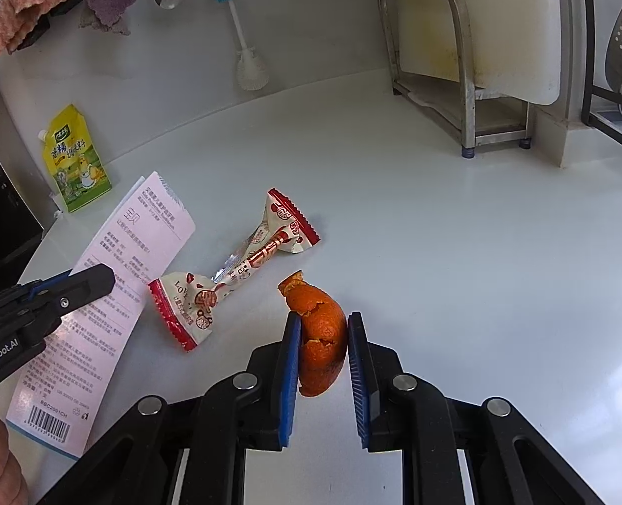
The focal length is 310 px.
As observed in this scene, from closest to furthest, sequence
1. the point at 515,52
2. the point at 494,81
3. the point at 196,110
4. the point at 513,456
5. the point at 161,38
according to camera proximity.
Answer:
1. the point at 513,456
2. the point at 515,52
3. the point at 494,81
4. the point at 161,38
5. the point at 196,110

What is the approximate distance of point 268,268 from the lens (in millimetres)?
209

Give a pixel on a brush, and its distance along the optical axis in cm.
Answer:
(242, 42), 34.2 cm

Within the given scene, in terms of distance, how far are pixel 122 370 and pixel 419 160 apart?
0.975 feet

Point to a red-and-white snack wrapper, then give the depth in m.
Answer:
[242,267], 0.190 m

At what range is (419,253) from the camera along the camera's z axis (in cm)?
18.5

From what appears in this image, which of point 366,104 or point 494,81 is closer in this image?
point 494,81

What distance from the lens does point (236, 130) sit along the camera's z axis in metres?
0.424

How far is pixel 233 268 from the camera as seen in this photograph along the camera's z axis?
0.623 ft

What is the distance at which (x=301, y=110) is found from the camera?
413mm

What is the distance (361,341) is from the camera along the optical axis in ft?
0.317

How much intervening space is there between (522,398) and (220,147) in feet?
1.427

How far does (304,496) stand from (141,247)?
0.169 meters

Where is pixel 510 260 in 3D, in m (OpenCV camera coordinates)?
(0.123, 0.005, 0.161)

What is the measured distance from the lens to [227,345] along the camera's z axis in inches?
6.82

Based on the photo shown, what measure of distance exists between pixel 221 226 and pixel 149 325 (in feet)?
0.350

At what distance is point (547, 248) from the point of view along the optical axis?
0.516 feet

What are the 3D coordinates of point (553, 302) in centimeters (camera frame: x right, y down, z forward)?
(13.6, 2.8, 13.2)

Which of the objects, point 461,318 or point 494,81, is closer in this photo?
point 461,318
